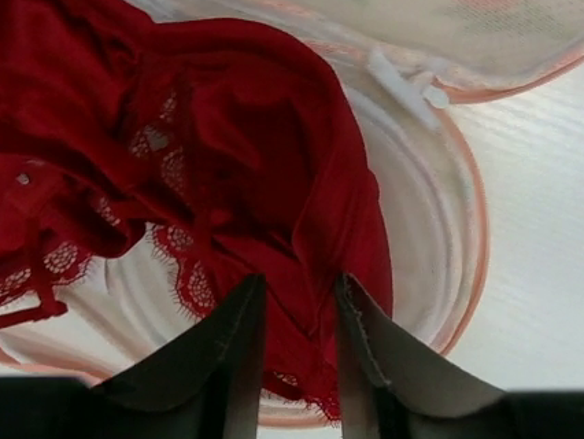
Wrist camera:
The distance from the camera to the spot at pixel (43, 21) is 182 mm.
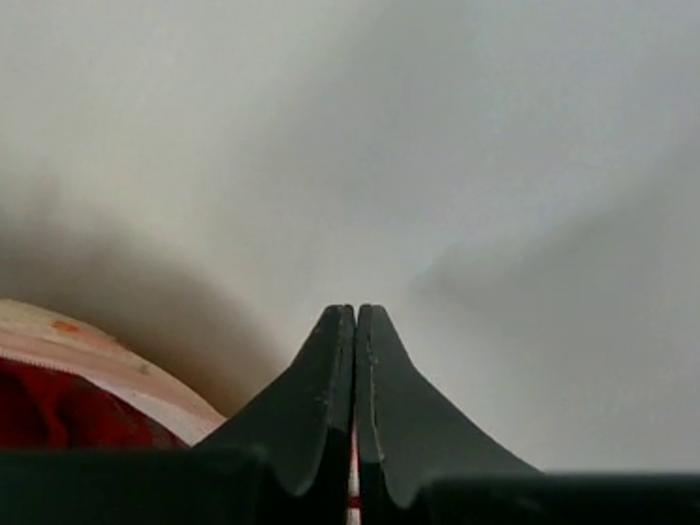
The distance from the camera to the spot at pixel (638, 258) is 160 mm.
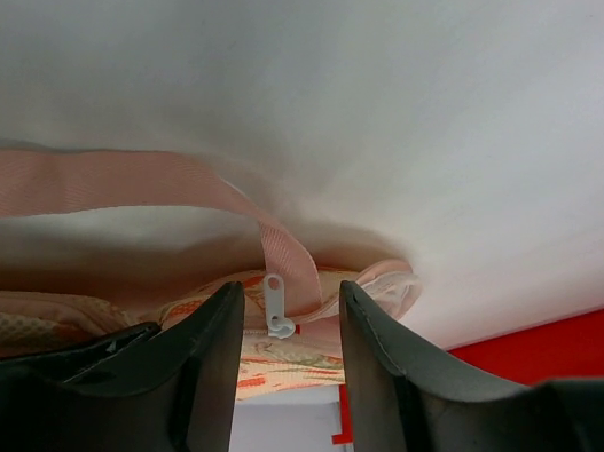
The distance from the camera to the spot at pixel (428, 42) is 112 mm.
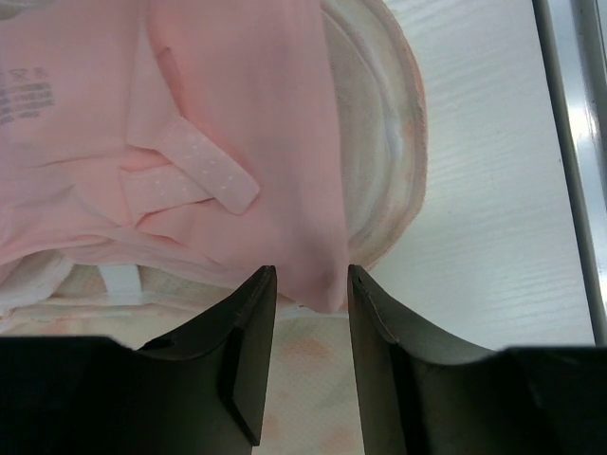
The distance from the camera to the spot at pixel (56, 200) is 167 mm.
